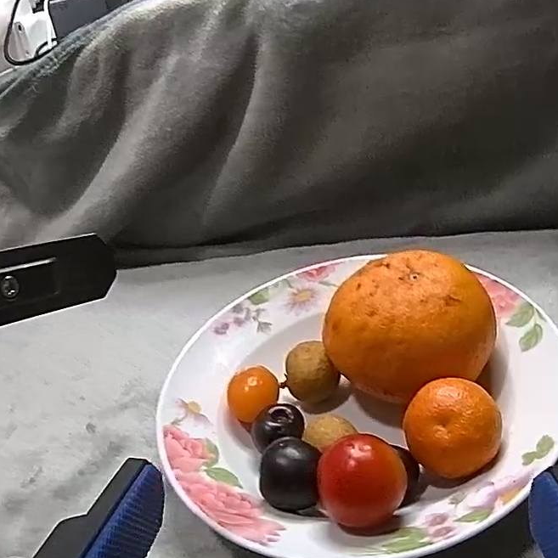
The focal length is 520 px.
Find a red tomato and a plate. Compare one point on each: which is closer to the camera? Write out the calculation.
Red tomato: at (363, 480), depth ≈ 16.0 cm
Plate: at (208, 457), depth ≈ 20.6 cm
Depths: 16.0 < 20.6
Answer: red tomato
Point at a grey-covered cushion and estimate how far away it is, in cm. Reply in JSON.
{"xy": [448, 88], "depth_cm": 29.2}
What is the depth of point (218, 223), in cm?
37.2
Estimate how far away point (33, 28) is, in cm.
33.1
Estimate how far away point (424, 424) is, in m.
0.184
